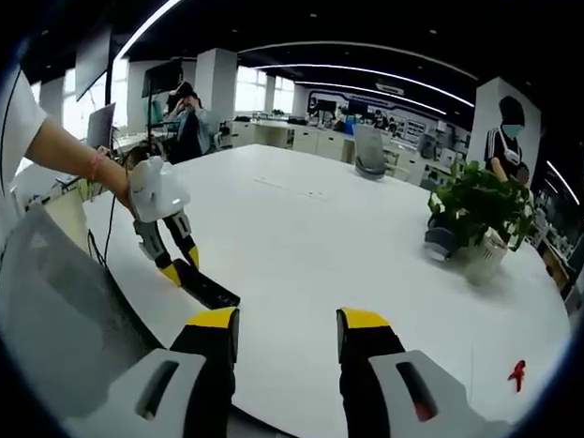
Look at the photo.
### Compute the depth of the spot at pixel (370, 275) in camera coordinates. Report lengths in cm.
35.8 cm

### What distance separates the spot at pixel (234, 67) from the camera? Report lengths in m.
3.208 m

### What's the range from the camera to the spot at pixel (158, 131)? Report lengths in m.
1.809 m

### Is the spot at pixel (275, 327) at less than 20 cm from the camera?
No

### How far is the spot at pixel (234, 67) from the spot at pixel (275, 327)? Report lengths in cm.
471.1 cm

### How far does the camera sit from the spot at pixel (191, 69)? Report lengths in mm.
3226 mm

